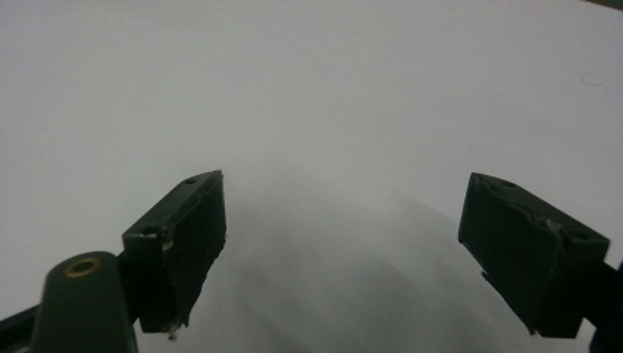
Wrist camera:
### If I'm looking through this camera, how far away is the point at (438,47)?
approx. 22.2 cm

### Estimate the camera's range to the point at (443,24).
approx. 23.6 cm

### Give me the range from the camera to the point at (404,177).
approx. 15.9 cm

